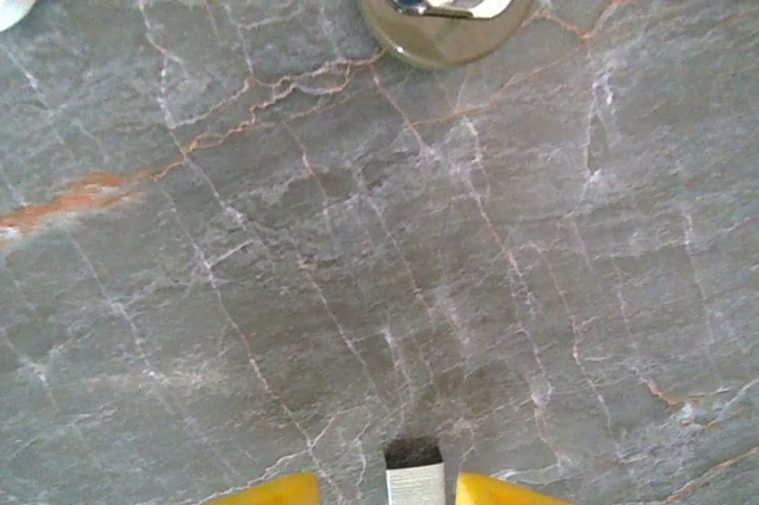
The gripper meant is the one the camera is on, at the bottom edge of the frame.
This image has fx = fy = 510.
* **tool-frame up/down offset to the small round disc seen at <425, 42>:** 75 millimeters up.
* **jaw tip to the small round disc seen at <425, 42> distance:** 77 millimeters.
